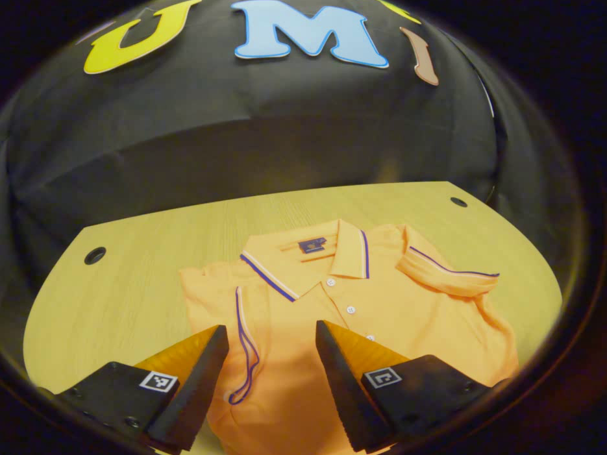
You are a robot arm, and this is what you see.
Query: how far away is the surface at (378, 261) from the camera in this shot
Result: approximately 249 mm
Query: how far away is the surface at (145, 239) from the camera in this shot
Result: approximately 287 mm
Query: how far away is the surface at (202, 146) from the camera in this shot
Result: approximately 363 mm
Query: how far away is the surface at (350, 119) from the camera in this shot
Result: approximately 412 mm
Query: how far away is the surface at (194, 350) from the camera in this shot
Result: approximately 89 mm
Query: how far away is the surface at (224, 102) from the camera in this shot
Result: approximately 320 mm
